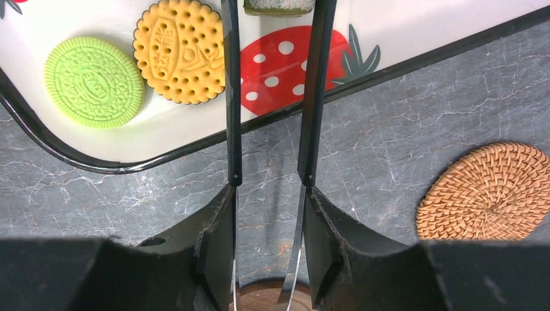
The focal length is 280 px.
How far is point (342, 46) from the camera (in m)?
0.15
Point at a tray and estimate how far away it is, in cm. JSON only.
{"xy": [65, 157], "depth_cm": 14.4}
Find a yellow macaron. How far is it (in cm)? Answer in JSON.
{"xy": [180, 51], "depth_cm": 13.4}
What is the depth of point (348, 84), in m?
0.14
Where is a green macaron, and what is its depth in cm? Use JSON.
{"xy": [94, 81], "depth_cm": 13.5}
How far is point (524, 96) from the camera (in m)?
0.17
